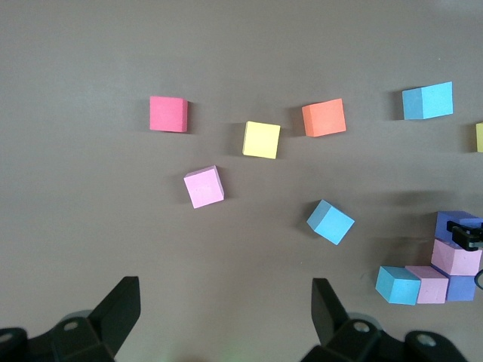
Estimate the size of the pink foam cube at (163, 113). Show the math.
Real size ~ 6.4 cm
Edges: (150, 113), (186, 115)
Apparent size = sqrt((186 - 150)**2 + (115 - 113)**2) = 36 px
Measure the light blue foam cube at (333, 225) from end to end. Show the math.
Real size ~ 7.7 cm
Edges: (313, 211), (345, 233)
Apparent size = sqrt((345 - 313)**2 + (233 - 211)**2) = 39 px
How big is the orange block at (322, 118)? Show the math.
Real size ~ 7.3 cm
Edges: (304, 121), (343, 115)
Apparent size = sqrt((343 - 304)**2 + (121 - 115)**2) = 39 px
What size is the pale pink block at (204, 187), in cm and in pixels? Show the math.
Real size ~ 6.6 cm
Edges: (199, 170), (209, 204)
Apparent size = sqrt((209 - 199)**2 + (204 - 170)**2) = 35 px
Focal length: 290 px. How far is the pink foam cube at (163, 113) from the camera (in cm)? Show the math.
Depth = focal length * real size / apparent size = 290 * 6.4 / 36 = 51.6 cm
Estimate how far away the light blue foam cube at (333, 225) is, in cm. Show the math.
Depth = focal length * real size / apparent size = 290 * 7.7 / 39 = 57.3 cm
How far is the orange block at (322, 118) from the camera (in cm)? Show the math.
Depth = focal length * real size / apparent size = 290 * 7.3 / 39 = 54.3 cm
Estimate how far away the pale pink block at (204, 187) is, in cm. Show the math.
Depth = focal length * real size / apparent size = 290 * 6.6 / 35 = 54.7 cm
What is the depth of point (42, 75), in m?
0.556
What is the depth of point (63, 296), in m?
0.644
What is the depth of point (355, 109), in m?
0.604
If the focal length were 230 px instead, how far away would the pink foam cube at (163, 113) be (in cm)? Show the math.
Depth = focal length * real size / apparent size = 230 * 6.4 / 36 = 40.9 cm
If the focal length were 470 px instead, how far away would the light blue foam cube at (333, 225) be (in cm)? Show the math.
Depth = focal length * real size / apparent size = 470 * 7.7 / 39 = 92.8 cm
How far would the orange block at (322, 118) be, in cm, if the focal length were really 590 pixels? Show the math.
Depth = focal length * real size / apparent size = 590 * 7.3 / 39 = 110.4 cm
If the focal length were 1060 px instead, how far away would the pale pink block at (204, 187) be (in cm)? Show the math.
Depth = focal length * real size / apparent size = 1060 * 6.6 / 35 = 199.9 cm
